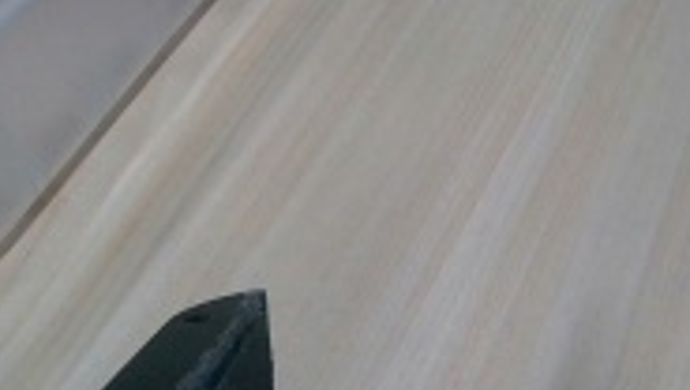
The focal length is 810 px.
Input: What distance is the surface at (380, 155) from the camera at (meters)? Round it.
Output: 0.20 m
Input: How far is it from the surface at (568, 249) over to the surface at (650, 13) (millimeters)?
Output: 90 mm
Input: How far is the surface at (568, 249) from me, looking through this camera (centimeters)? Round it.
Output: 18 cm
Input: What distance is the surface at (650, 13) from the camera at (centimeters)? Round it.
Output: 23 cm
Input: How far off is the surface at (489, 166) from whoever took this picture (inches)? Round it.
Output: 8 in
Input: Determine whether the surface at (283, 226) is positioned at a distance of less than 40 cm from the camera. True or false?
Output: True
